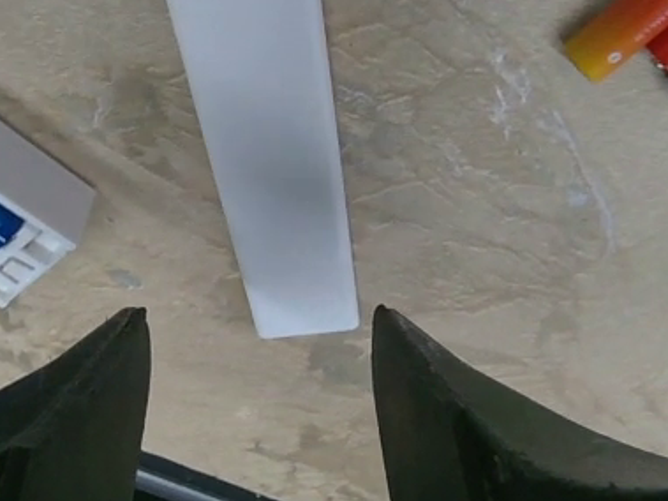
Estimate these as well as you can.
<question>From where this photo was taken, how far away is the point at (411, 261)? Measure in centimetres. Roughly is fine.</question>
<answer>18 centimetres</answer>
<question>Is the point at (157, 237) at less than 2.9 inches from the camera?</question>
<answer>No</answer>
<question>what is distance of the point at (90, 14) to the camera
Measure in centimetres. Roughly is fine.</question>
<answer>13 centimetres</answer>
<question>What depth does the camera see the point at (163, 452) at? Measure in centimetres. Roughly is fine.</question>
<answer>24 centimetres</answer>
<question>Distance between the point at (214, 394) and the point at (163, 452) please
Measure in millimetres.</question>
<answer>40 millimetres</answer>
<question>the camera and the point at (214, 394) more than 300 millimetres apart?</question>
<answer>No</answer>
